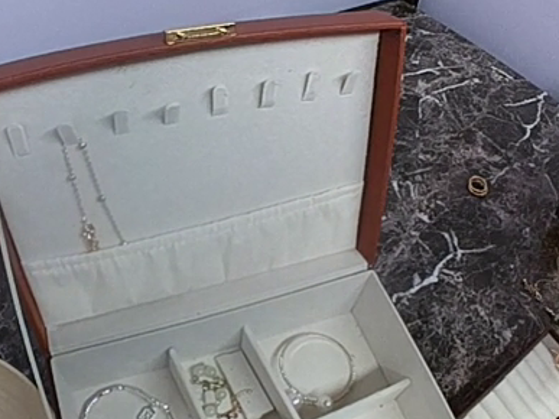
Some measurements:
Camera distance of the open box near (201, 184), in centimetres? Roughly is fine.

around 27 centimetres

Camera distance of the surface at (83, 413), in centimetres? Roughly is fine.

around 30 centimetres

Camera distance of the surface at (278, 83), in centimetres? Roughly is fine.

around 26 centimetres

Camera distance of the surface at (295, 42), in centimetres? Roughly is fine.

around 25 centimetres

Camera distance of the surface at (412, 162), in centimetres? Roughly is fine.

around 52 centimetres

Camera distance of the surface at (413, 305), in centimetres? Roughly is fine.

around 40 centimetres

